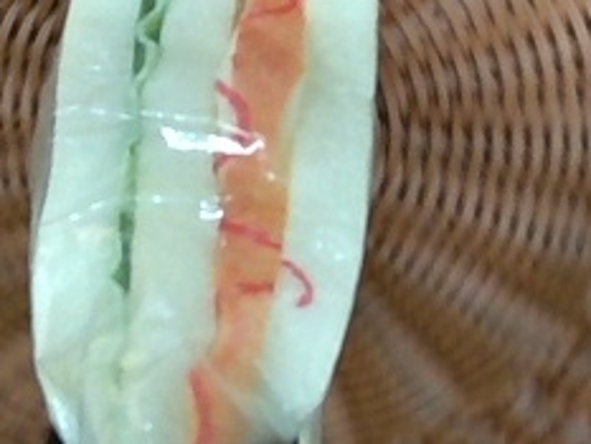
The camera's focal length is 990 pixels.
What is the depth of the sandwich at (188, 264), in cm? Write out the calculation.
Real size ≈ 4.8 cm
Edge pixels: (31, 255), (358, 275)
Size in pixels = √((358 − 31)² + (275 − 255)²) = 328 px
Depth = focal length × real size / size in pixels = 990 × 4.8 / 328 = 14.5 cm
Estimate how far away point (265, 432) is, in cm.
13.6
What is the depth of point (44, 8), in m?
0.248
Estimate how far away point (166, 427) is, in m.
0.134
